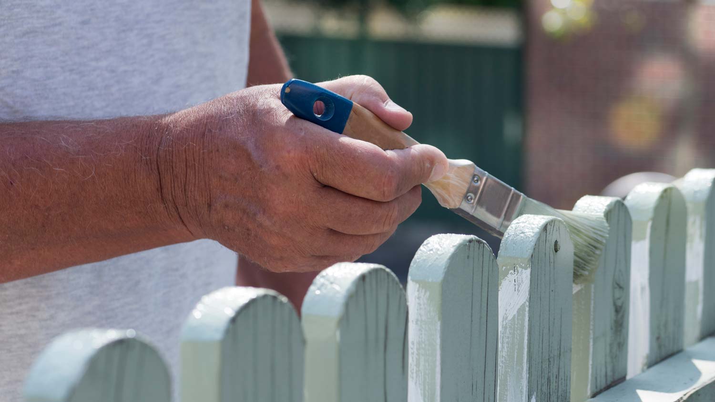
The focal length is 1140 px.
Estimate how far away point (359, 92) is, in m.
0.641
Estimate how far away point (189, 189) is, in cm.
61.7
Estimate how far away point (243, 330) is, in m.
0.457
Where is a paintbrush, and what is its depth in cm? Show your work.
Position in the image: (457, 179)
Edge pixels: (283, 88), (600, 253)
Size in pixels = √((600 - 283)² + (253 - 88)²) = 357 px
Actual size ≈ 20.0 cm
Distance = focal length × actual size / size in pixels = 1140 × 20.0 / 357 = 63.9 cm
